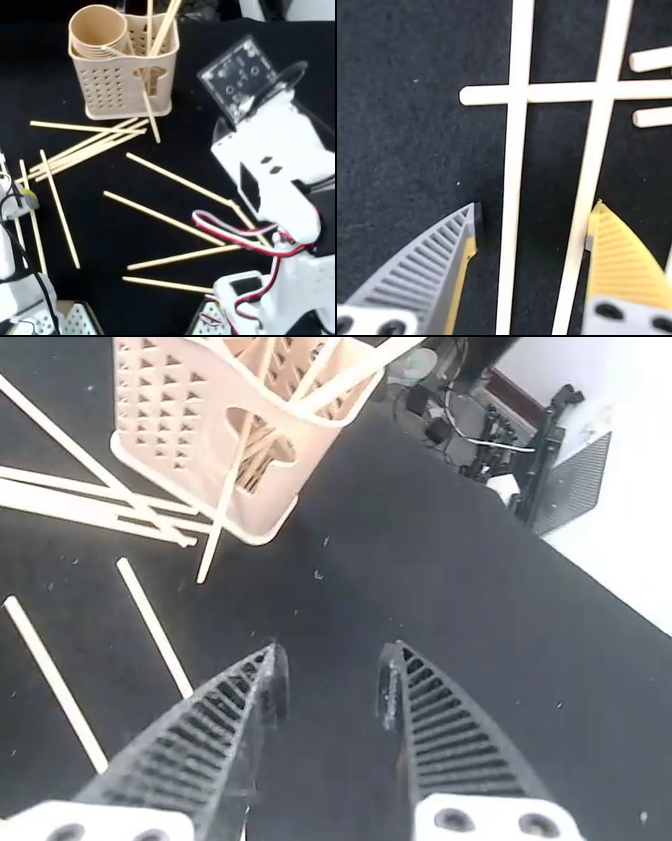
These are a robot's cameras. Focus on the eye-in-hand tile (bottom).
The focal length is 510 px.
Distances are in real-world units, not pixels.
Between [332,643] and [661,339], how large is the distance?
3.443ft

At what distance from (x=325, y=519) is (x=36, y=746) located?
0.27m

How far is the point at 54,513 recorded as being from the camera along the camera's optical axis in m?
0.36

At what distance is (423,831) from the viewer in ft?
0.25

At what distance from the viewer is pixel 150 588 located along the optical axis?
1.199 feet

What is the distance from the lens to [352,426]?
0.48m

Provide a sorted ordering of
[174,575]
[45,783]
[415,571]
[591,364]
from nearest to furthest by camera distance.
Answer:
[45,783] < [174,575] < [415,571] < [591,364]

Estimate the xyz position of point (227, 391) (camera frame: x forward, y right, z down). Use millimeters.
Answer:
(288, -62, -113)

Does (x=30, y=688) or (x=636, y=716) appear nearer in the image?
(x=30, y=688)

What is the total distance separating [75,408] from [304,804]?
0.34m

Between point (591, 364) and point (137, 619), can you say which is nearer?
point (137, 619)

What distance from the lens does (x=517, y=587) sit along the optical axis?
0.50 meters

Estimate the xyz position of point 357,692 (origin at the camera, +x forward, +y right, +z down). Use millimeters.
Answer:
(401, 17, 81)

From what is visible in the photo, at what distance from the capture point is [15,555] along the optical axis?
33.8 centimetres

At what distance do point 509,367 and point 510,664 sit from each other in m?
1.09

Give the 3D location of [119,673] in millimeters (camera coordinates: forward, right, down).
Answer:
(342, -144, 56)

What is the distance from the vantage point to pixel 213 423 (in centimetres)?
31.4

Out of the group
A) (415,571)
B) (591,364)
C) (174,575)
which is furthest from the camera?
(591,364)

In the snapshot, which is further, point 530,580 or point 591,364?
point 591,364

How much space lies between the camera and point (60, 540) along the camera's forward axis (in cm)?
35.2

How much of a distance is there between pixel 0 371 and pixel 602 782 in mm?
599

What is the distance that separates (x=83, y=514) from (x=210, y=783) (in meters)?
0.33

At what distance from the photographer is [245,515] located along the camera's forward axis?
0.38 m
